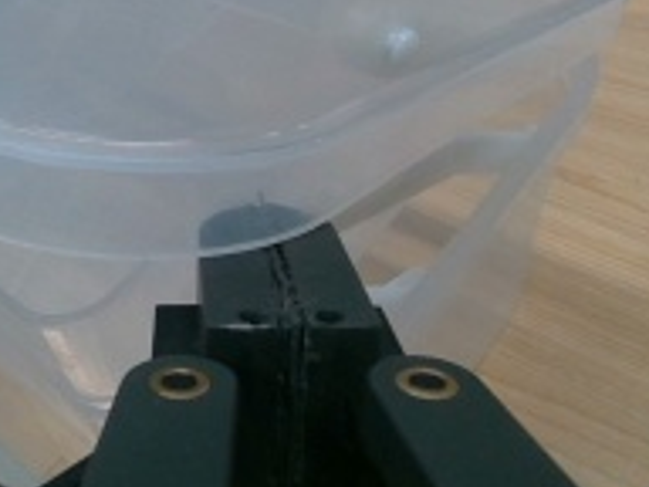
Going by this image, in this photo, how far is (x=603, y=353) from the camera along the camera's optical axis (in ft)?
0.869

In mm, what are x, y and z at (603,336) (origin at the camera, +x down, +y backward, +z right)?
(31, -269, 92)

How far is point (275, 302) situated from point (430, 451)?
2.9 cm

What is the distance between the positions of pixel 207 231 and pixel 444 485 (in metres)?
0.054

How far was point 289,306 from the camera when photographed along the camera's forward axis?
0.089 meters

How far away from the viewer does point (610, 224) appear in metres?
0.302

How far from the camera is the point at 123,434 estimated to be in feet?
0.215

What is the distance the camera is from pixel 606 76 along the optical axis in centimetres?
35.9

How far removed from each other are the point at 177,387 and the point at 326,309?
2.1 centimetres

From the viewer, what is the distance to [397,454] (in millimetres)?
70

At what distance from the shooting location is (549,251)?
0.294m

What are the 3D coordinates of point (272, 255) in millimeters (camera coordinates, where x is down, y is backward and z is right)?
(2, -108, -8)

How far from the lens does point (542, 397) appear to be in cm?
25.5

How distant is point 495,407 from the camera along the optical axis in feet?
0.248

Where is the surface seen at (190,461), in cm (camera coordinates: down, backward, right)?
(1.9, -6.3, -1.2)

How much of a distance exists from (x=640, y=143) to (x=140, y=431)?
0.307 meters

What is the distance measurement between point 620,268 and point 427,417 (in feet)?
0.772
